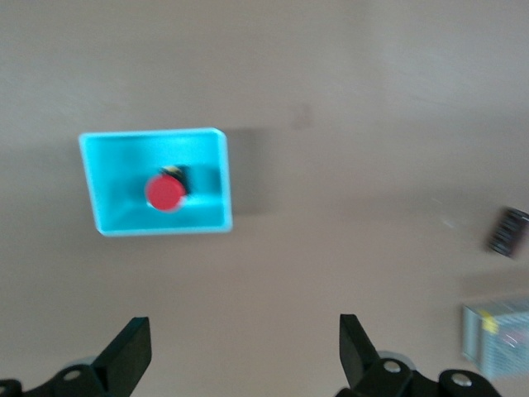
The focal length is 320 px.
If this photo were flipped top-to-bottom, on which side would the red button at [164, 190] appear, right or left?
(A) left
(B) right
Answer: A
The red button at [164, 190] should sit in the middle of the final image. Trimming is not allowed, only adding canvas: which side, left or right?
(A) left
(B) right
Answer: A
